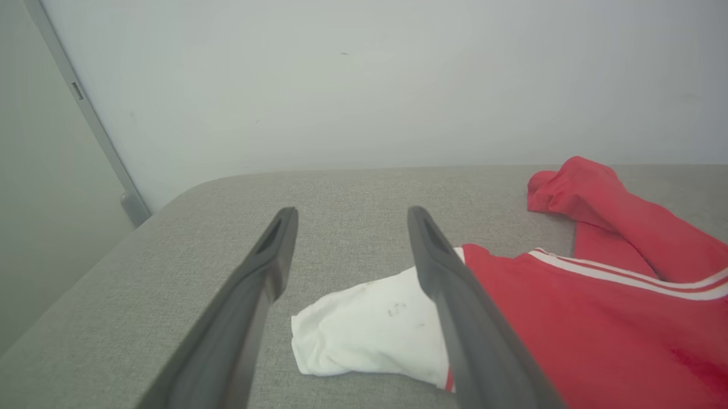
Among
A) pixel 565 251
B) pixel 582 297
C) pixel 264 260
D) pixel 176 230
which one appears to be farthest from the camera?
pixel 176 230

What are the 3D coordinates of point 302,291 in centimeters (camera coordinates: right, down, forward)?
(-5.1, 8.4, 24.4)

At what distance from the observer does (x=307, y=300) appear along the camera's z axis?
235 millimetres

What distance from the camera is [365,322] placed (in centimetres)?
19.2

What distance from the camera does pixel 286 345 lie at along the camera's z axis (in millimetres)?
205

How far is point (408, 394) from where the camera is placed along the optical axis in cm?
17.1

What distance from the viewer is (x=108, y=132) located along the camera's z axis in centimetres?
65.6

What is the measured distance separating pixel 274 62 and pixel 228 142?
219 millimetres

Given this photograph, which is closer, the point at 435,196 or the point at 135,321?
the point at 135,321

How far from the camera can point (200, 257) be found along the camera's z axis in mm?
297

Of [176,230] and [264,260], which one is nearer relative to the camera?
[264,260]

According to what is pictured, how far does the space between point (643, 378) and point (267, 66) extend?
63.4 cm

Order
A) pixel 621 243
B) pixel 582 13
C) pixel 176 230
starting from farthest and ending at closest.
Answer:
1. pixel 582 13
2. pixel 176 230
3. pixel 621 243

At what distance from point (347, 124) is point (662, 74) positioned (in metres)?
0.592

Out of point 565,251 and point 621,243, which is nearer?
point 621,243

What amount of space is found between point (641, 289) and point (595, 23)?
0.485 m

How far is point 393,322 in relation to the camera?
0.187 meters

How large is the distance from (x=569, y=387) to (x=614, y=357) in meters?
0.038

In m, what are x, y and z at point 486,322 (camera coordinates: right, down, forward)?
(0.028, 0.028, 0.060)

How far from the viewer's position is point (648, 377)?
5.78 inches

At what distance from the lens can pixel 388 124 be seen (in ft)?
1.875

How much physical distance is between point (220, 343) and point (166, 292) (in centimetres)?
25.7

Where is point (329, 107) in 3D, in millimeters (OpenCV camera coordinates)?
(-65, -181, 567)
